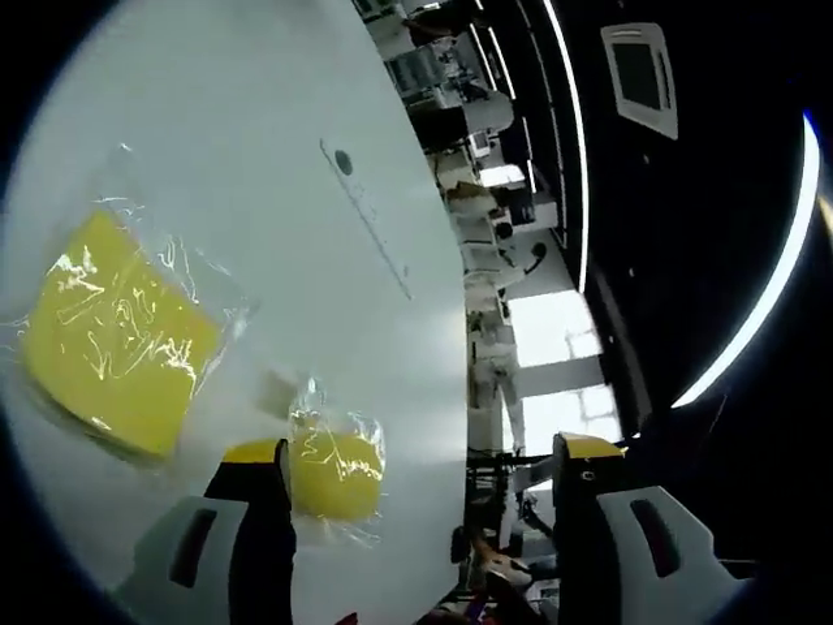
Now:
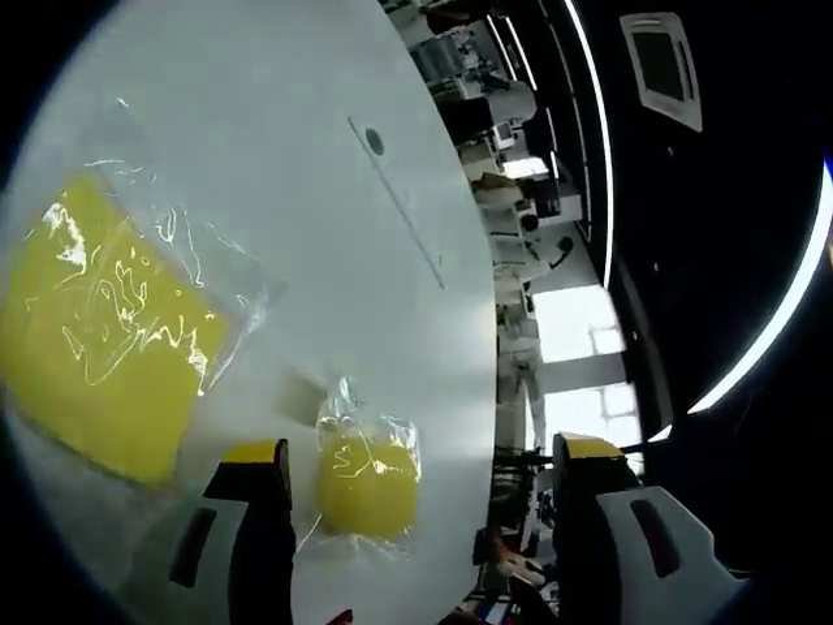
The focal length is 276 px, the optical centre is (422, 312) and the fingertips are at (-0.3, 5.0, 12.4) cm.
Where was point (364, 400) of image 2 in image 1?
[331, 397]
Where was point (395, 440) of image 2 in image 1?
[359, 434]
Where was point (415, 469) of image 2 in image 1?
[380, 461]
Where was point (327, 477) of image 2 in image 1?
[296, 463]
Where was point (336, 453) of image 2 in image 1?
[305, 442]
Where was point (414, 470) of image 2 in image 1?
[378, 463]
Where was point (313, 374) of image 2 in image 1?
[286, 374]
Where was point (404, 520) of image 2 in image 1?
[370, 507]
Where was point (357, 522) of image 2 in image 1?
[325, 507]
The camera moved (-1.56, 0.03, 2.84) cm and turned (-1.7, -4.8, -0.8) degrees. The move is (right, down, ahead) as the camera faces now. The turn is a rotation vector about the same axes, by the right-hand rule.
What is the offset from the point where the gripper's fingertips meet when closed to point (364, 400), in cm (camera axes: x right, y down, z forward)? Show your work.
Same point in image 1: (331, 397)
Lens distortion: too large to triangulate
Estimated depth ≈ 21.4 cm
Right of the camera ≈ -4.7 cm
Down from the camera ≈ 7.1 cm
From the fingertips = (right, down, depth) - fingertips = (-4.7, 7.1, 21.4) - (-0.3, 5.0, 12.4) = (-4.4, 2.1, 9.0) cm
Would closing now pinch that exact spot? no
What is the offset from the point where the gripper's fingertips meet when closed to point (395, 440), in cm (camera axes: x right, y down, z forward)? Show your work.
Same point in image 1: (359, 434)
Lens distortion: too large to triangulate
Estimated depth ≈ 18.6 cm
Right of the camera ≈ -2.0 cm
Down from the camera ≈ 9.4 cm
From the fingertips = (right, down, depth) - fingertips = (-2.0, 9.4, 18.6) - (-0.3, 5.0, 12.4) = (-1.7, 4.4, 6.2) cm
Would closing now pinch that exact spot? no
